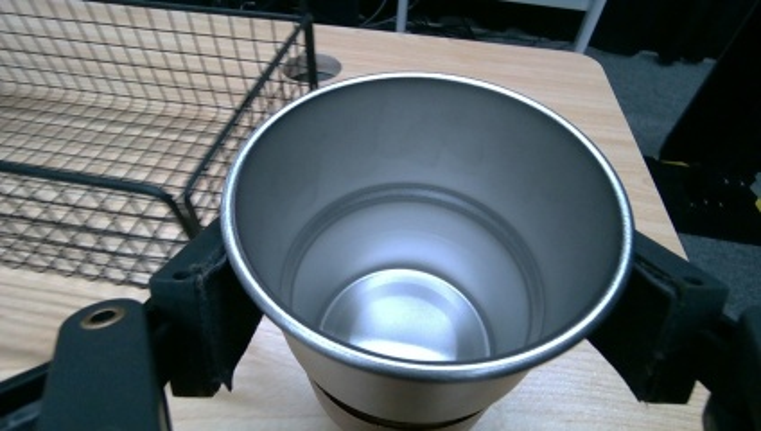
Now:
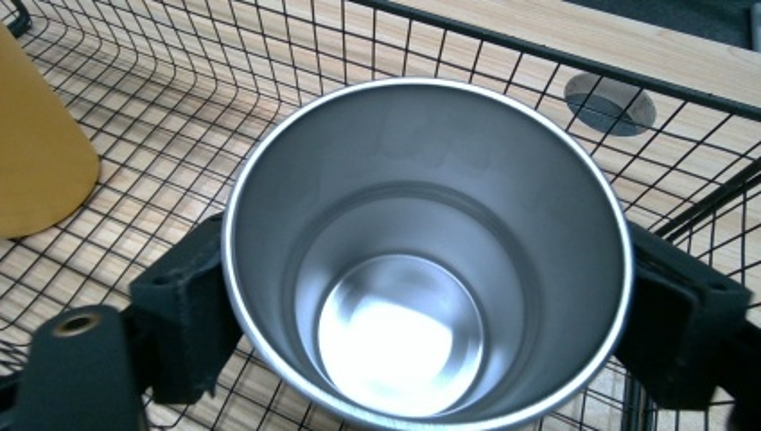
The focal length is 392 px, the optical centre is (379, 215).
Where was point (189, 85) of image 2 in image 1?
out of view
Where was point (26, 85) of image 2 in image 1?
out of view
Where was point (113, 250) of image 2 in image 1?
out of view
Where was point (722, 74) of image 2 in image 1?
[391, 47]
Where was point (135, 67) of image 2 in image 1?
out of view
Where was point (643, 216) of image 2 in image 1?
hidden
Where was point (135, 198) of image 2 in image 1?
out of view
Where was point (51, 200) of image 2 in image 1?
out of view
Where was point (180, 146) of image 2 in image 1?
out of view
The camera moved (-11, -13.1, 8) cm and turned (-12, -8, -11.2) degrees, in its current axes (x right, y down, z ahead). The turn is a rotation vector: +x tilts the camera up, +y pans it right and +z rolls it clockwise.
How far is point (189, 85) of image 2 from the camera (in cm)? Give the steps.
Match in image 1: out of view, so can't triangulate
Estimated depth: about 21.3 cm
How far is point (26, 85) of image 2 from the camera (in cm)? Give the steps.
Match in image 1: out of view, so can't triangulate
Estimated depth: about 13.6 cm
